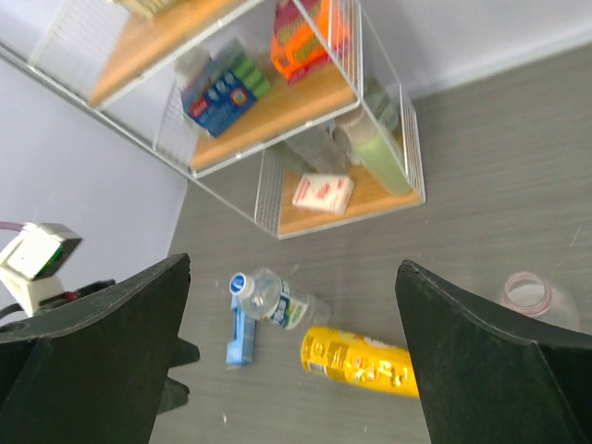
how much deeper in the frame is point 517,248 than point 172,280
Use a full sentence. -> In this image, point 517,248 is behind point 172,280 by roughly 0.353 m.
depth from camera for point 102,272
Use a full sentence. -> The camera is separated from point 102,272 by 0.881 m.
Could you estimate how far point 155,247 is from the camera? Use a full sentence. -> The camera sees point 155,247 at a depth of 1.009 m.
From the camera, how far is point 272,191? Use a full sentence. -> Looking through the camera, point 272,191 is about 0.751 m away.
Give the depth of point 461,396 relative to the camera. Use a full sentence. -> From the look of it, point 461,396 is 0.089 m from the camera.
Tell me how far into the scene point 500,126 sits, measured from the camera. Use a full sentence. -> From the look of it, point 500,126 is 0.571 m from the camera.
